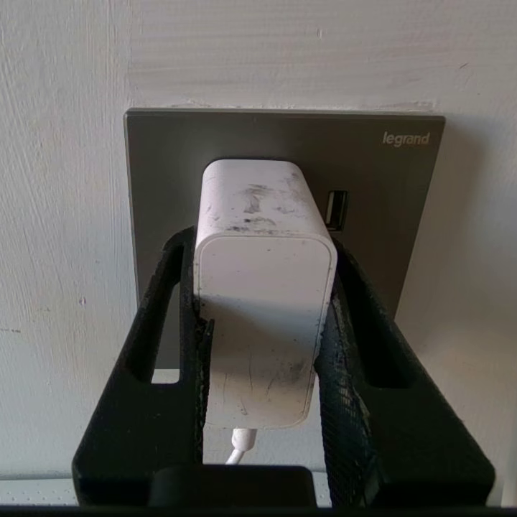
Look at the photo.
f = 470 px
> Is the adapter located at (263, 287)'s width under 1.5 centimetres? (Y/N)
N
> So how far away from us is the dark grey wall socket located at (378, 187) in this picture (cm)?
approx. 13.1 centimetres
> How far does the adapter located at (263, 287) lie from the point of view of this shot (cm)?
approx. 9.8 centimetres
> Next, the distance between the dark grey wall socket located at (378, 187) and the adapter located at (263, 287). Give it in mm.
approx. 56 millimetres
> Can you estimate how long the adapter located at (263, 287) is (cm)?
approx. 7.0 centimetres
